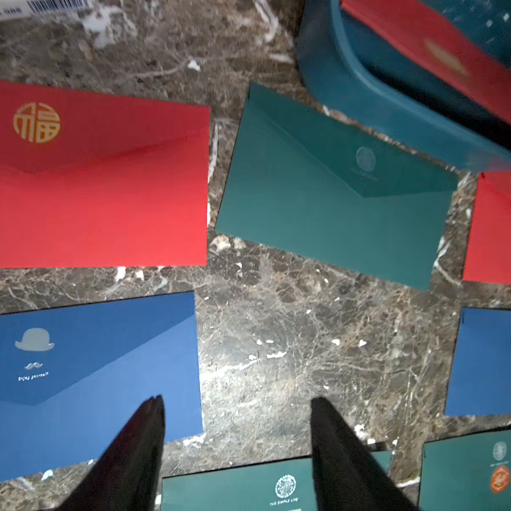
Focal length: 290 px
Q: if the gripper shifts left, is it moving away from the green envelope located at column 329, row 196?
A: yep
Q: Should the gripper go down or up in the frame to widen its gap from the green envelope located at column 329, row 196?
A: down
